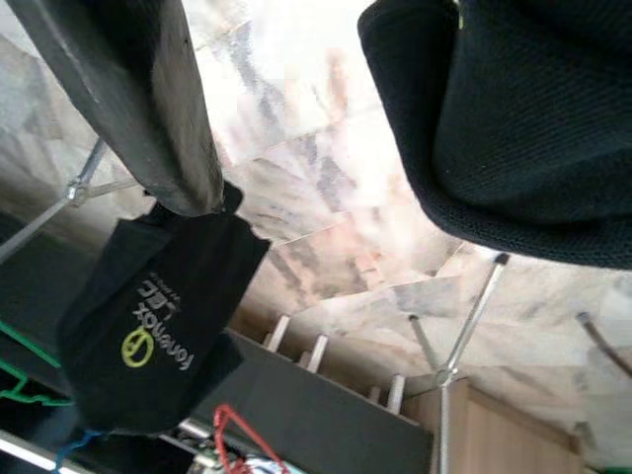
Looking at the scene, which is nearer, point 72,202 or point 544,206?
point 544,206

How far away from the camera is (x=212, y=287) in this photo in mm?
974

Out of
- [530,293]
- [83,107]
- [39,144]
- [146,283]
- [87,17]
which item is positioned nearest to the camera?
[87,17]

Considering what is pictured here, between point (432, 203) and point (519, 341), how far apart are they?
1.410 m

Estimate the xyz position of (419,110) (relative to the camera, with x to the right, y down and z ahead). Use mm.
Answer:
(22, -29, 87)

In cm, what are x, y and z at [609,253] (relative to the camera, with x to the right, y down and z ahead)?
(4.8, 0.2, 6.5)

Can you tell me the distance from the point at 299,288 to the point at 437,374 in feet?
2.046

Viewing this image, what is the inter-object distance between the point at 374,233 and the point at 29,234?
864mm

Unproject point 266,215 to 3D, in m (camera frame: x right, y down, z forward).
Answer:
(-0.164, -0.086, 1.258)

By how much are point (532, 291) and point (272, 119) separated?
2.831ft

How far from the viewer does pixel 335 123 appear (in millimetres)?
936

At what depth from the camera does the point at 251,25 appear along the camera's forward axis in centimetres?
82.8

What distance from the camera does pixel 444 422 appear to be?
3.169 ft

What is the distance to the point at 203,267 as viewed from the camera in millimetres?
956

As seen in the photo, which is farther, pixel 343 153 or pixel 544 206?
pixel 343 153

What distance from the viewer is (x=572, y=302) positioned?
110.1 cm

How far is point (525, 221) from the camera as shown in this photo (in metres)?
0.066

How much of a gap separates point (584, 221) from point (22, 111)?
1.601 meters

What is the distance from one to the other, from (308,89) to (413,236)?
49.6 cm

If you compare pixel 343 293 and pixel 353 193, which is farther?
pixel 343 293

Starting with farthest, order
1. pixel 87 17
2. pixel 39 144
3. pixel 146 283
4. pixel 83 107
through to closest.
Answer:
pixel 39 144, pixel 146 283, pixel 83 107, pixel 87 17

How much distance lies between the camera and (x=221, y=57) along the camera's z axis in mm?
900

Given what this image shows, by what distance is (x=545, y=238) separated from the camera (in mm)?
65
